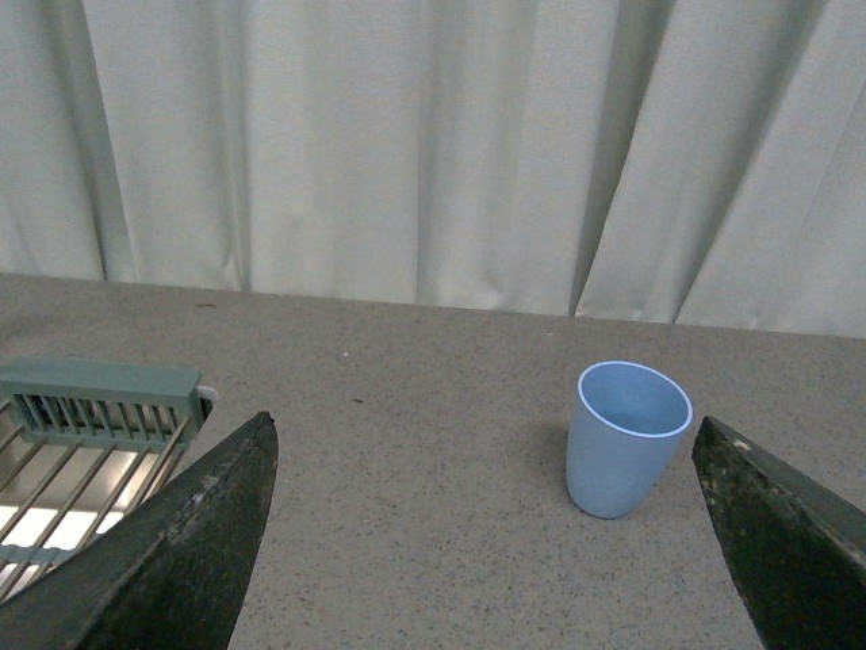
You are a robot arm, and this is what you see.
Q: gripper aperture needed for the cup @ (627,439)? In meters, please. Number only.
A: 0.073
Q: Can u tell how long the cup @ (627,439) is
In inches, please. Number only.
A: 4.7
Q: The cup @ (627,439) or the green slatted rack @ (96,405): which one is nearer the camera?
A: cup
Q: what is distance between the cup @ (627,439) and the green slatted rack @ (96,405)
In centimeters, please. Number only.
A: 46.8
